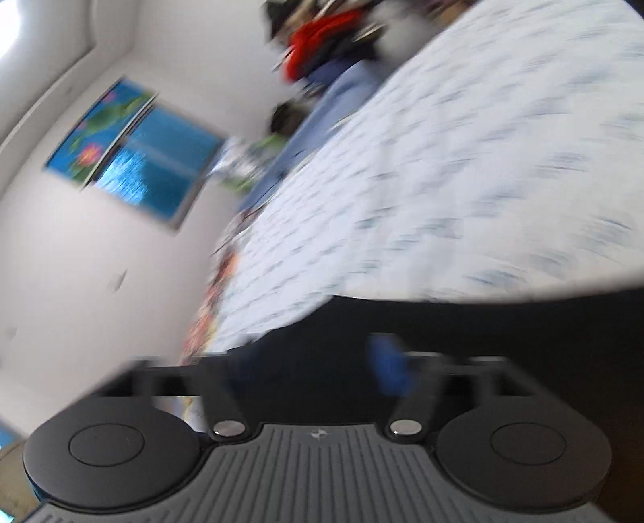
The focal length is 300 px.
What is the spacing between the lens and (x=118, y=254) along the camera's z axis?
2034mm

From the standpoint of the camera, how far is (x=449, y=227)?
0.218 m

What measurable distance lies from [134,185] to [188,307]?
1202 mm

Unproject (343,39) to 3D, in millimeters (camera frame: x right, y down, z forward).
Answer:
(120, -1366, 1386)

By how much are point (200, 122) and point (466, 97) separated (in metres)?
2.964

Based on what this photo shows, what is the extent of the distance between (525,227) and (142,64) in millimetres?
3731

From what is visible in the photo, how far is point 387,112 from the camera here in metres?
0.427

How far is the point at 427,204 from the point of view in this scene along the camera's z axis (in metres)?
0.251

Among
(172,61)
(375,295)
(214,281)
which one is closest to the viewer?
(375,295)

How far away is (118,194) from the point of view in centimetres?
211.5

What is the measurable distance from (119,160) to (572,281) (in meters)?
3.018

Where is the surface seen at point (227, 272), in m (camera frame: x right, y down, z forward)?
(-0.349, 0.005, 1.059)

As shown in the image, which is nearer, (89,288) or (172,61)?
(89,288)

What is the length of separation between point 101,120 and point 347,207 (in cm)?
307.5

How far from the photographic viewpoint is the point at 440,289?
20.4 cm

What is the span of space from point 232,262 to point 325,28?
4.768 feet

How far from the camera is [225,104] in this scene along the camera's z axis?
8.754 ft

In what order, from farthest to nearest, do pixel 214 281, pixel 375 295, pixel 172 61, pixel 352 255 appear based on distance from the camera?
pixel 172 61 > pixel 214 281 > pixel 352 255 > pixel 375 295

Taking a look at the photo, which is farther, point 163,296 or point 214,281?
point 163,296

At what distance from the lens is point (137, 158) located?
2.237m

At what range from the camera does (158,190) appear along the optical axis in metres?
2.300

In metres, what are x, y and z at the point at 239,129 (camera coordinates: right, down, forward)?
(-0.845, -1.432, 2.716)

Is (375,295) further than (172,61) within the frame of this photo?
No
